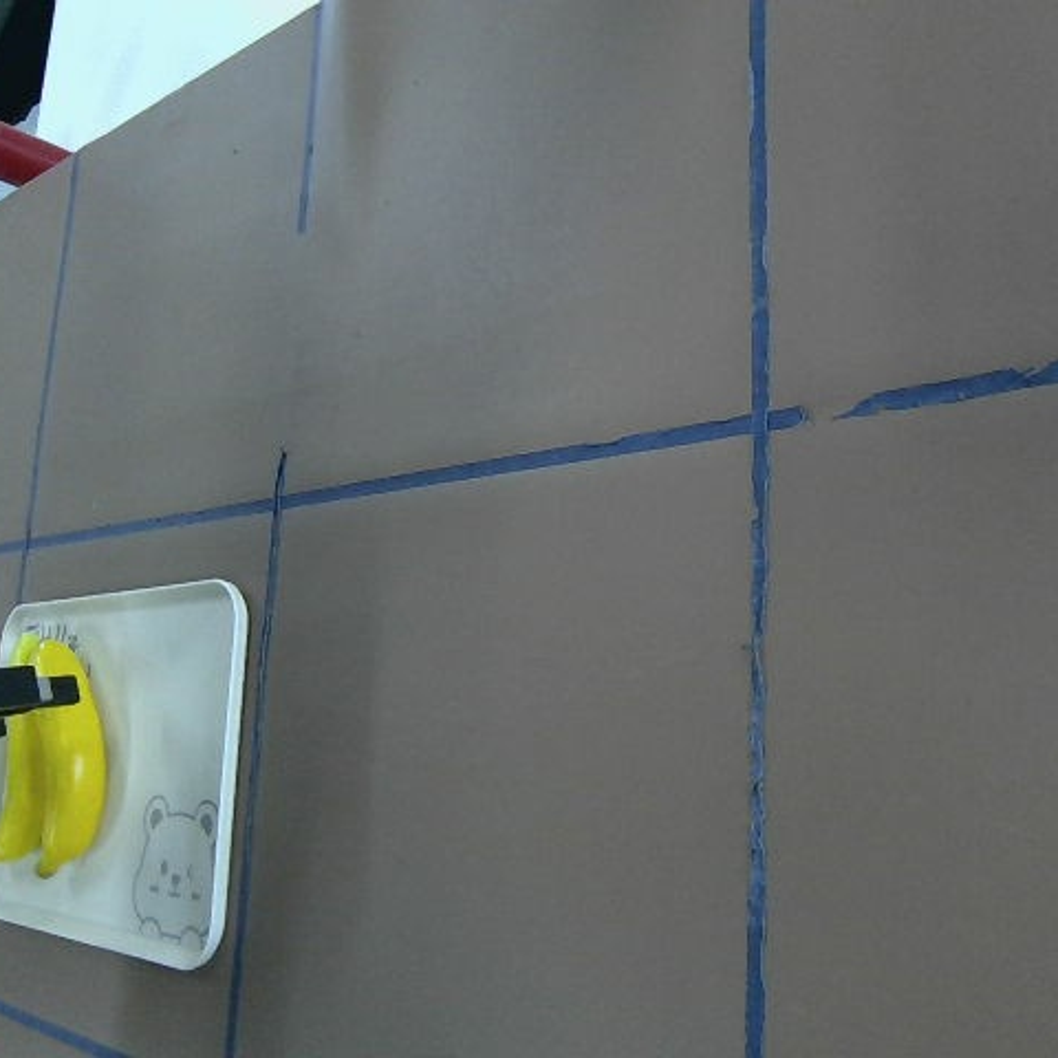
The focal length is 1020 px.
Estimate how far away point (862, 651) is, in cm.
45.0
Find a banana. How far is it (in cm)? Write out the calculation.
Location: (69, 728)
Edges: (43, 758), (104, 755)
Size in the image = √((104 - 43)² + (758 - 755)²) = 61 px
Real size ≈ 4.6 cm
Distance from the camera = focal length · real size / size in the image = 1020 · 4.6 / 61 = 76.9 cm
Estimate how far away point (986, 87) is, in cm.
45.6
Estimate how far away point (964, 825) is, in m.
0.412
